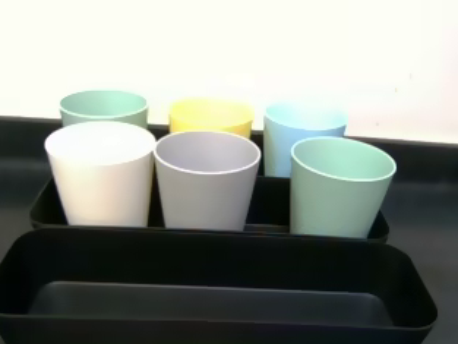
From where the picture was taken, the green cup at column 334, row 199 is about 33 centimetres away.
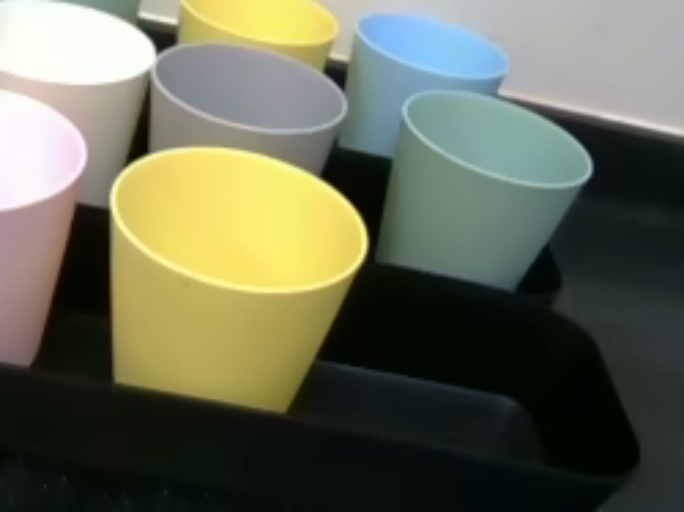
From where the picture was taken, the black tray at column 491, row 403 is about 35 centimetres away.
